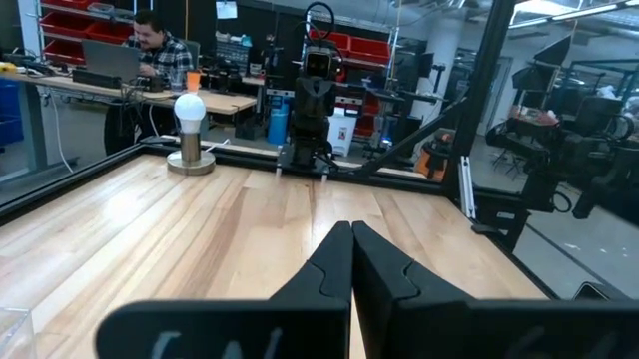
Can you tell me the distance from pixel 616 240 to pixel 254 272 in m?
3.904

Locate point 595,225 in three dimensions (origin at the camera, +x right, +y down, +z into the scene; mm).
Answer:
(2835, 452, 3317)

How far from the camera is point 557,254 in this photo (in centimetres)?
250.7

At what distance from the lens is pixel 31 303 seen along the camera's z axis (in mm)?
297

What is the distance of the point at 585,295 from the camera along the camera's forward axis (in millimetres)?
390

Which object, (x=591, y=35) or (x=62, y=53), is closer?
(x=62, y=53)

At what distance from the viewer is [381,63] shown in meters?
4.069

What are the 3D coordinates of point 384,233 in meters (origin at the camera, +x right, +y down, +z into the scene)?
(0.107, 0.088, 0.552)

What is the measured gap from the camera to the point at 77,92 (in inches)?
71.51

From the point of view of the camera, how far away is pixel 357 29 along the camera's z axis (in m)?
4.189

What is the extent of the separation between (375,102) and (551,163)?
337.7cm

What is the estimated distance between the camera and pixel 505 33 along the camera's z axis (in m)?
0.673

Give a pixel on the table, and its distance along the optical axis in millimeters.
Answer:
[230,229], 482 millimeters

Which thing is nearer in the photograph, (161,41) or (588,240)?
(161,41)

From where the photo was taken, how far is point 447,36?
413.5 cm

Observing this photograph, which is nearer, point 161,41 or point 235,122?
point 235,122

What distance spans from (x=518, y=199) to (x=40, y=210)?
0.944 m

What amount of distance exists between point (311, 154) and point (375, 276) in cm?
69.1
